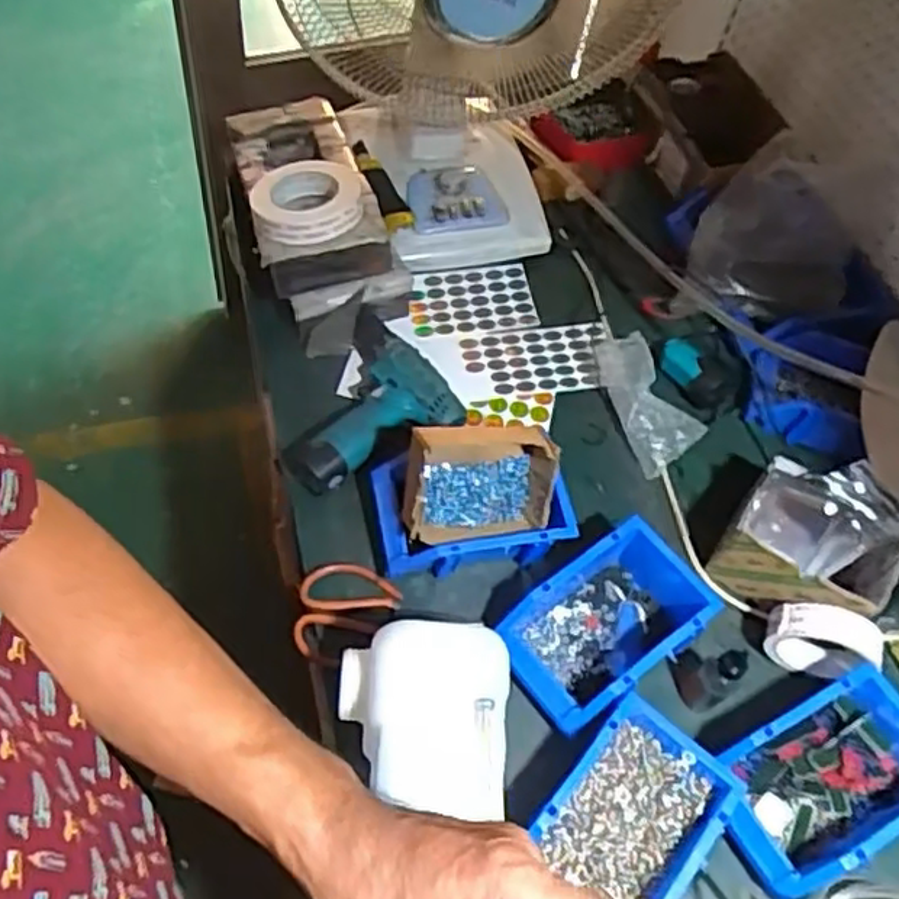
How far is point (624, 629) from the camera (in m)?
0.764
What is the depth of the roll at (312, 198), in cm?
97.9
